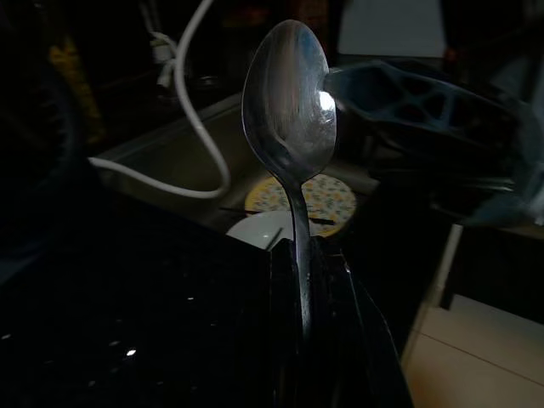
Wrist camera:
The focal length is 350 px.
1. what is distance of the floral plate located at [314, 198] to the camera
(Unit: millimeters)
~699 mm
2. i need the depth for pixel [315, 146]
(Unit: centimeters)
~12.0 cm
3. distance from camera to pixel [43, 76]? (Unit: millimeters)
~273 mm
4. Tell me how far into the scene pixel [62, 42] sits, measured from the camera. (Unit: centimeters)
~44.4 cm
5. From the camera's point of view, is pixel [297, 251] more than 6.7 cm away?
Yes
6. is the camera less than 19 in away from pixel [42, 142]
Yes
